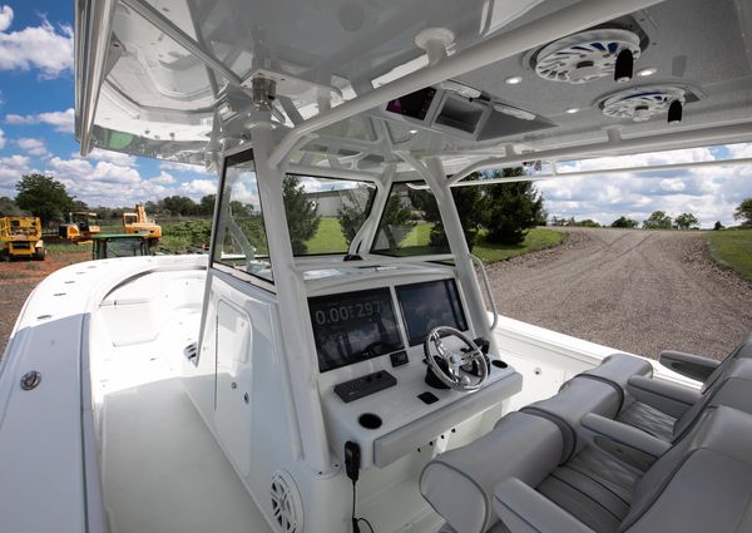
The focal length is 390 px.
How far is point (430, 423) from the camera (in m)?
1.661
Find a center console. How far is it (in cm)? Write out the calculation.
Location: (394, 366)
Endpoints: (366, 276), (416, 447)
Size in the image = sqrt((416 - 366)**2 + (447 - 276)**2) = 178 px
True size ~ 85.7 cm
Distance = focal length * true size / size in the image = 390 * 85.7 / 178 = 187.8 cm
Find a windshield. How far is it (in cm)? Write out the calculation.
Location: (242, 222)
Endpoints: (236, 156), (246, 272)
Size in the image = sqrt((246 - 236)**2 + (272 - 156)**2) = 116 px
True size ~ 65.4 cm
Distance = focal length * true size / size in the image = 390 * 65.4 / 116 = 219.9 cm
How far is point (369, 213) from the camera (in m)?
3.125
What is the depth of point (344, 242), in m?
3.112
